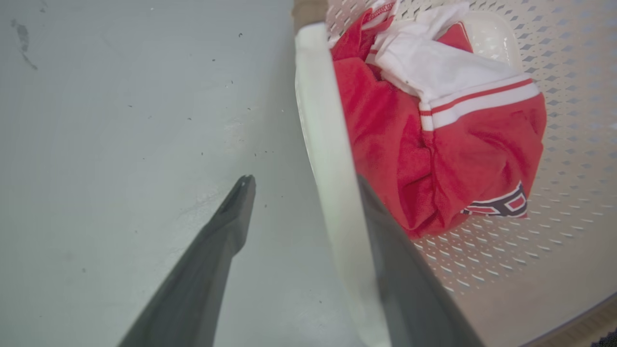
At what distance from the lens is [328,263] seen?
250 millimetres

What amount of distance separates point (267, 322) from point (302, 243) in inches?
3.76

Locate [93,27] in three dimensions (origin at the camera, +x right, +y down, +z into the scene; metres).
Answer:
(-0.185, -0.119, 0.192)

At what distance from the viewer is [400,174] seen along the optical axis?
0.590 ft

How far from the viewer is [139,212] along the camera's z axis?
0.22 meters

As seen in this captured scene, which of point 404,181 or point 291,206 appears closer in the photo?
point 404,181

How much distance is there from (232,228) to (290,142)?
154 mm

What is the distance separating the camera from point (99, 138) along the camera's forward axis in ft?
0.67

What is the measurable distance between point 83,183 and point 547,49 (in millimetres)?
475

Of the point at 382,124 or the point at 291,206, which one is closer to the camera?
the point at 382,124

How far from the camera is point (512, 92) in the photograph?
17.1 centimetres

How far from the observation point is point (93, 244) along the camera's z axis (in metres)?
0.21

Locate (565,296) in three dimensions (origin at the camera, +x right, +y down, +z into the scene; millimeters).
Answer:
(166, 85, 142)

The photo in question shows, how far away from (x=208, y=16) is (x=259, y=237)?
0.21 m

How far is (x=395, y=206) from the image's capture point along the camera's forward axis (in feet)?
0.57

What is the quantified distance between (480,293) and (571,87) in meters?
0.24

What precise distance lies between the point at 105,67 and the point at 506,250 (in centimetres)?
37.5

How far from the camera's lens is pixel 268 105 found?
8.66 inches

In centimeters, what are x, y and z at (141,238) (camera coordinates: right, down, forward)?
(-15.7, 6.8, 21.8)

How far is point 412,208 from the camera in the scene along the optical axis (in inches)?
7.31
